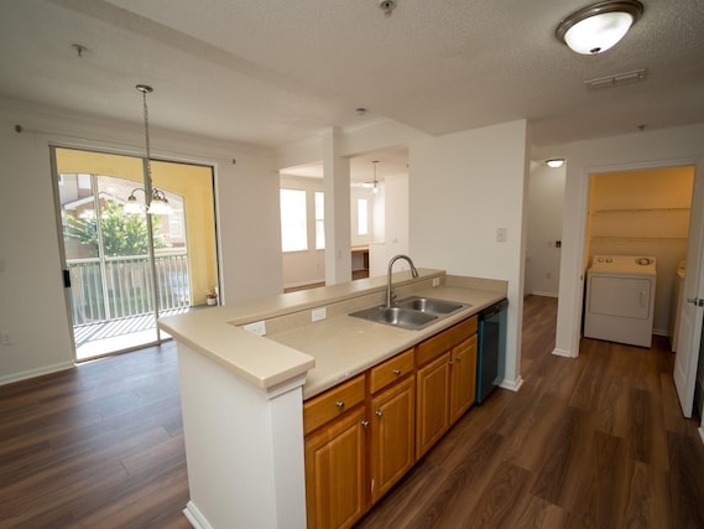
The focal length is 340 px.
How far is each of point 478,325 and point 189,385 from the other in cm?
203

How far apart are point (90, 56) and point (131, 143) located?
1763mm

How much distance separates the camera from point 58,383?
3235 mm

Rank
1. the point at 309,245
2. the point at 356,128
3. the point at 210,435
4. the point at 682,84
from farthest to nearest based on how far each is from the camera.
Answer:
the point at 309,245 > the point at 356,128 > the point at 682,84 > the point at 210,435

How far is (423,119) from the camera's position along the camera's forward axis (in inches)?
106

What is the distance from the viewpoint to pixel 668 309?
169 inches

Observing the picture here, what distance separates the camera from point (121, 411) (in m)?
2.74

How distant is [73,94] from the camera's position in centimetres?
292

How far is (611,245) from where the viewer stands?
15.3 feet

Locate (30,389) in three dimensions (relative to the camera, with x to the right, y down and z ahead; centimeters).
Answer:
(-295, 115, 311)

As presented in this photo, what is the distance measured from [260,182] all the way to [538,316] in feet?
15.7

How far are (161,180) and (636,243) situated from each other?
663 centimetres

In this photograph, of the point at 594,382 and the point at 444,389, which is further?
the point at 594,382

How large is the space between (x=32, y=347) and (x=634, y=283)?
21.3ft

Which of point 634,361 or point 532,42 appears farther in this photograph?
point 634,361

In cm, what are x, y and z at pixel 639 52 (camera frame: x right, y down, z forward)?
(146, -107, 169)

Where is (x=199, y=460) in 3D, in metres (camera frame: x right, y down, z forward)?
(-0.74, 0.95, 1.64)

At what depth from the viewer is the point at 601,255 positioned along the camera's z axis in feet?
15.3

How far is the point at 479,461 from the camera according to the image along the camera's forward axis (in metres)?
2.12

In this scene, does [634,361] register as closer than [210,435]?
No

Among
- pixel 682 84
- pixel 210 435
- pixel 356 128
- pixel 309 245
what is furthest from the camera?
pixel 309 245

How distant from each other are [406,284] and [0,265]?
3.75m

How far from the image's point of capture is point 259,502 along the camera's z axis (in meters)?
1.26
